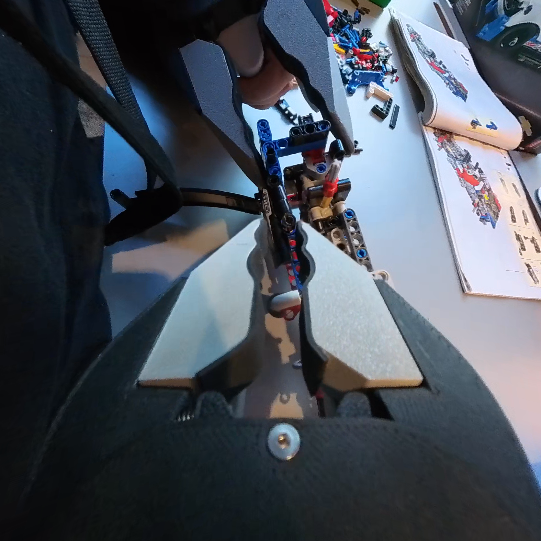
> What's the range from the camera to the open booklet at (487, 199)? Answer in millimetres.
374 millimetres
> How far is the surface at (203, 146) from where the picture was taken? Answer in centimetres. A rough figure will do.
25 centimetres
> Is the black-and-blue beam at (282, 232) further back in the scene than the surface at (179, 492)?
yes
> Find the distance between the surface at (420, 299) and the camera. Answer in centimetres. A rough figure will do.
29 centimetres
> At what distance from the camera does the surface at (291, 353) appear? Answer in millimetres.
226 millimetres
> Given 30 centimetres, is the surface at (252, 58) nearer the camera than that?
yes
